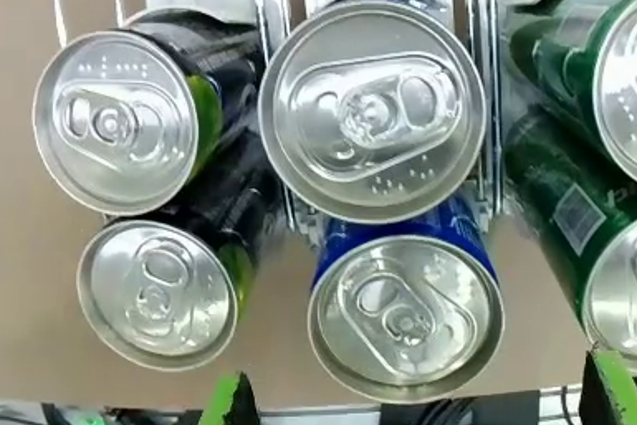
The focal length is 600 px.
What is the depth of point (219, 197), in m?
0.189
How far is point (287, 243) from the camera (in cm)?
30.3
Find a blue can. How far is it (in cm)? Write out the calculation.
Location: (404, 308)
Edges: (307, 324), (499, 286)
Size in the image = sqrt((499 - 307)^2 + (324 - 286)^2) = 196 px
Physical size: about 5.0 cm
Distance from the camera = focal length * physical size / size in the image = 600 * 5.0 / 196 = 15.3 cm
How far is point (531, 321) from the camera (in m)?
0.316
